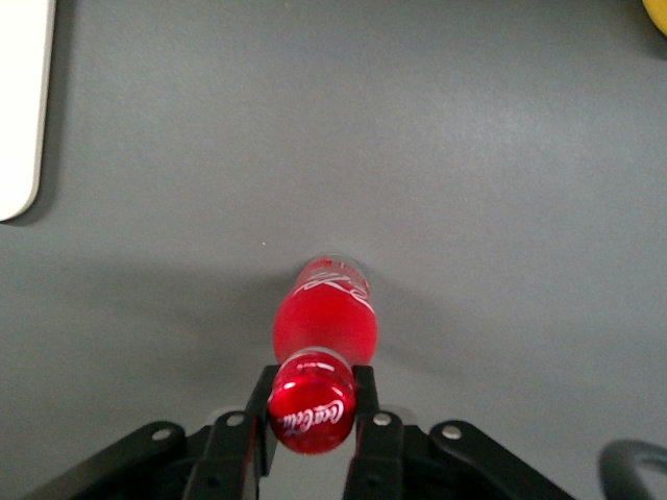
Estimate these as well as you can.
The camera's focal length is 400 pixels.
depth diff the spot at x=441, y=133 - the red cap at x=311, y=414 (mm) ... 171
3D distance between the spot at x=429, y=88 and the spot at x=123, y=326 (mm) ... 296
the spot at x=626, y=281 depth (mm) ... 304
depth to the spot at x=215, y=74 (mm) ... 291
depth at the spot at x=393, y=67 (mm) ... 289
the spot at x=194, y=254 camera depth (mm) ... 306
depth at the spot at x=123, y=326 (mm) ... 314
the spot at x=215, y=74 to the red cap at x=311, y=414 straight line (mm) ... 259
